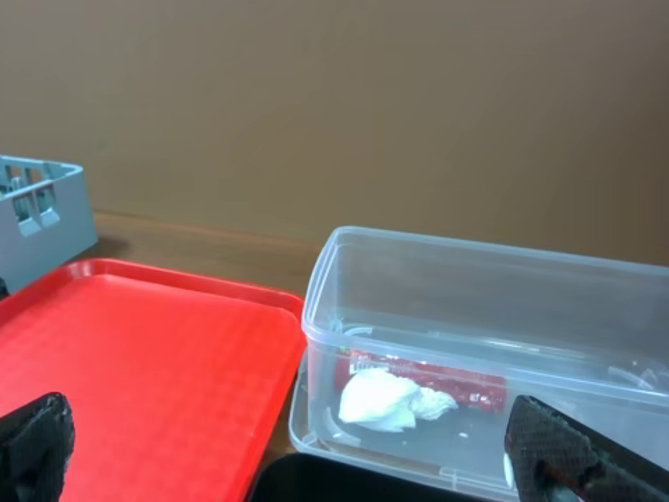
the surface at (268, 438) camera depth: 29.8 centimetres
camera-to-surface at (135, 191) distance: 65.8 centimetres
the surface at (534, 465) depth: 8.9 centimetres
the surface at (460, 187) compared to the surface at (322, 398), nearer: the surface at (322, 398)
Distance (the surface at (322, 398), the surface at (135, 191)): 50.1 centimetres
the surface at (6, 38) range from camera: 59.5 centimetres
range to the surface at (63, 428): 8.6 centimetres
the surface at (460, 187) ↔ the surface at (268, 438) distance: 40.1 centimetres
